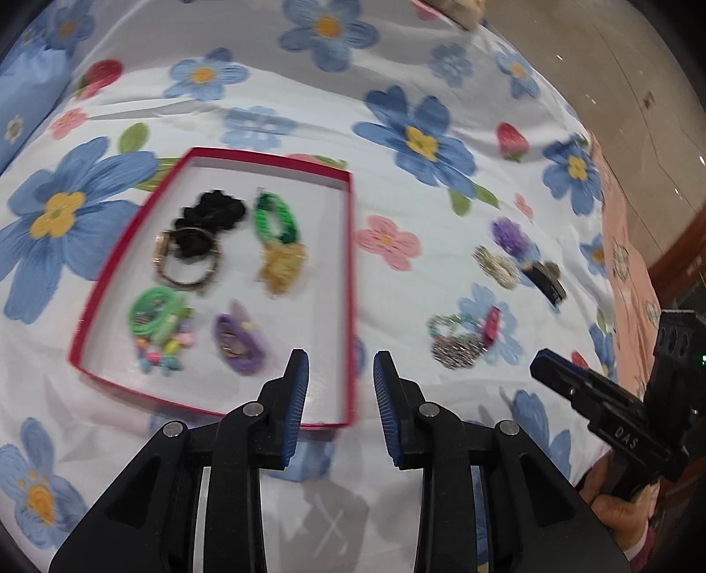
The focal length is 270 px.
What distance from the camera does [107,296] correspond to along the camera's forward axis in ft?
0.545

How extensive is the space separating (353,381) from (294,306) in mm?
83

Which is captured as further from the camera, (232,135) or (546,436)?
(232,135)

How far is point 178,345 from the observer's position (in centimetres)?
17.5

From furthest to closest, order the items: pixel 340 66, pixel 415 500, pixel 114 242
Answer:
1. pixel 340 66
2. pixel 114 242
3. pixel 415 500

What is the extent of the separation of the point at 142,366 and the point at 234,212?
0.168 meters

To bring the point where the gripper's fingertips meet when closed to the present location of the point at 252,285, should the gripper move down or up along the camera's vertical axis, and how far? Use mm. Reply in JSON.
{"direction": "up", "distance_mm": 38}

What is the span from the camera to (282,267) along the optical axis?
218mm

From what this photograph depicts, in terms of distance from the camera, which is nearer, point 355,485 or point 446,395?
point 355,485

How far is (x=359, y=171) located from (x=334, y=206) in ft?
0.290

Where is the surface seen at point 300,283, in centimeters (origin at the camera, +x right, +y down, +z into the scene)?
(-3.6, -0.6, 24.2)

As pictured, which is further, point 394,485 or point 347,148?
point 347,148

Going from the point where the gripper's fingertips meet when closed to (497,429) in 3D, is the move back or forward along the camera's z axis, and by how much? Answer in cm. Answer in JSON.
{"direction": "back", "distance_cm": 6.8}

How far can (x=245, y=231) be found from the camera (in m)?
0.257

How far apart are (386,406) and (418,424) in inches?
0.64

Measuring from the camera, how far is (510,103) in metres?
0.451

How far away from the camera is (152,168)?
9.98 inches

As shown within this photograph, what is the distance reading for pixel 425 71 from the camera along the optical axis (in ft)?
1.317

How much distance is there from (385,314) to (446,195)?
261mm

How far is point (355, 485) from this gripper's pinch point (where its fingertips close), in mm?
101

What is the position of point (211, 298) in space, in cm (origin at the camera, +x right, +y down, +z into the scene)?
(-10.7, 0.7, 20.8)

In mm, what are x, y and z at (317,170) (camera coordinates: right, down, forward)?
(-29, -149, 317)

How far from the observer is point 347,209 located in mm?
297

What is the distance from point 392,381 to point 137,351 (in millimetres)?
186

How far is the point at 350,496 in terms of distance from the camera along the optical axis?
143 mm

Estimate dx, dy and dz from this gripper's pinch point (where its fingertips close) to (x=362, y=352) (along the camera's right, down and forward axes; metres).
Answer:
(0.018, 0.017, 0.089)

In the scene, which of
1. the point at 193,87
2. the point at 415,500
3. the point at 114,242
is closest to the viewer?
the point at 415,500
